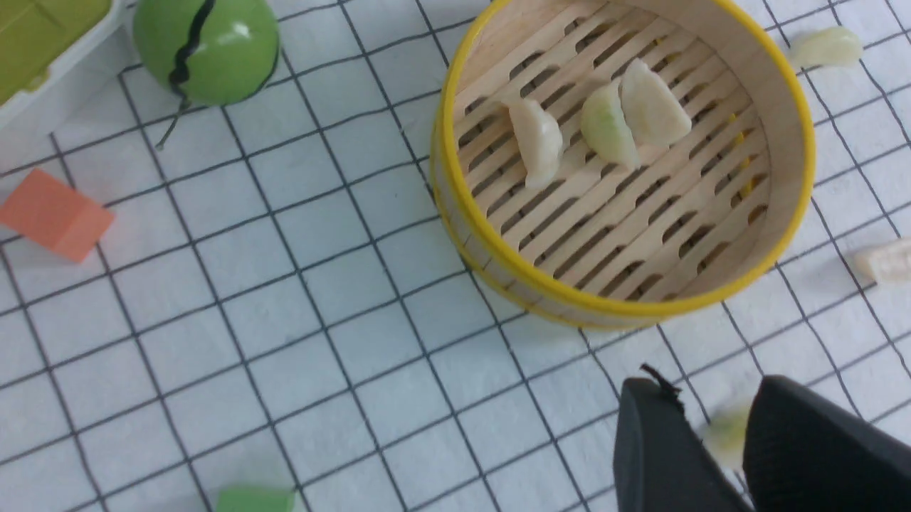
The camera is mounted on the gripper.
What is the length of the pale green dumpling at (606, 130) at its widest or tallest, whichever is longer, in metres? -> I'd say 0.046 m.
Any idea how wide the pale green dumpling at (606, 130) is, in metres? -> Approximately 0.027 m.
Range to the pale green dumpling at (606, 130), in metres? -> The camera is 0.393 m from the pale green dumpling at (606, 130).
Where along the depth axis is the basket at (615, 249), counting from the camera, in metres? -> Around 0.400 m.
